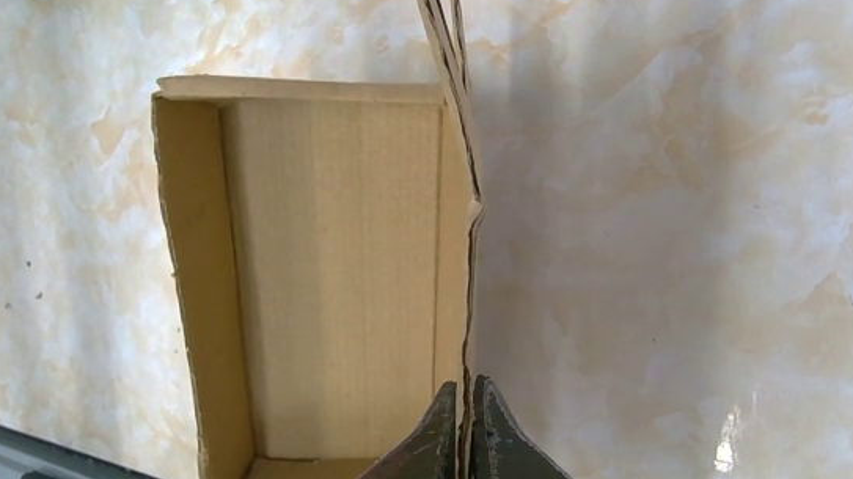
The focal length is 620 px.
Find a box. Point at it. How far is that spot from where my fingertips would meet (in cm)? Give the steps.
Where the fingertips would meet: at (471, 392), depth ~ 14.9 cm
Box: at (314, 200), depth ~ 25.2 cm
Forward = object depth - fingertip depth = 25.2 - 14.9 = 10.3 cm
Right of the fingertips ~ -6.7 cm
Down from the fingertips ~ -6.4 cm
Total distance = sqrt(forward**2 + right**2 + down**2) = sqrt(10.3**2 + (-6.7)**2 + (-6.4)**2) = 13.9 cm
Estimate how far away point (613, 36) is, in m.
0.235
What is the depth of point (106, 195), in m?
0.425
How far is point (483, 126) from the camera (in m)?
0.269
